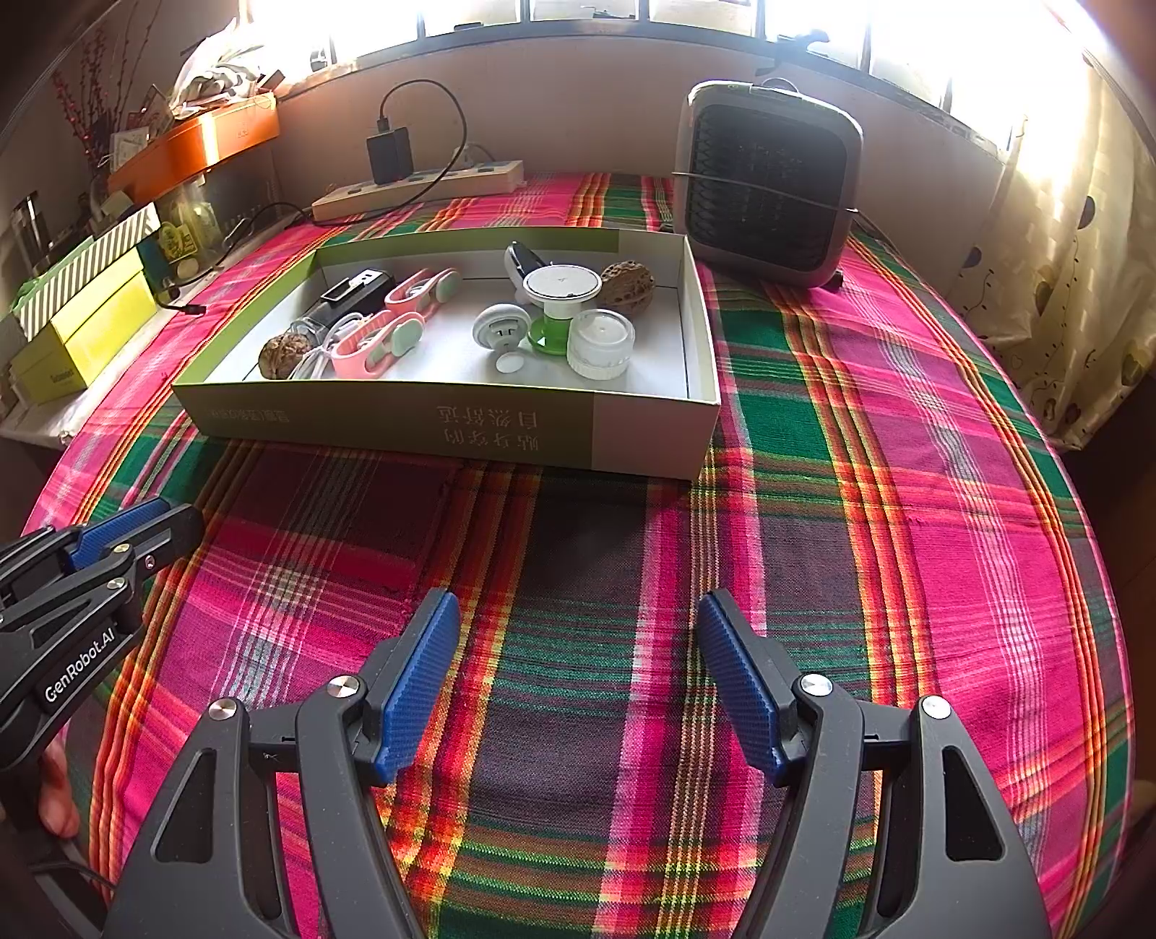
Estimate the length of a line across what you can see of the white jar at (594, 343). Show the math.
Physical size ≈ 2.7 cm
Edges: (568, 339), (632, 351)
Apparent size = √((632 - 568)² + (351 - 339)²) = 65 px
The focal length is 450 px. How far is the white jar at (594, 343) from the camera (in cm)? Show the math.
Distance from the camera = focal length · physical size / apparent size = 450 · 2.7 / 65 = 18.7 cm
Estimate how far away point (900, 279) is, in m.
0.302
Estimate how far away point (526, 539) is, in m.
0.140
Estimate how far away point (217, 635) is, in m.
0.113
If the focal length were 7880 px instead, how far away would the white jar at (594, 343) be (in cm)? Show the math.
Distance from the camera = focal length · physical size / apparent size = 7880 · 2.7 / 65 = 327.3 cm
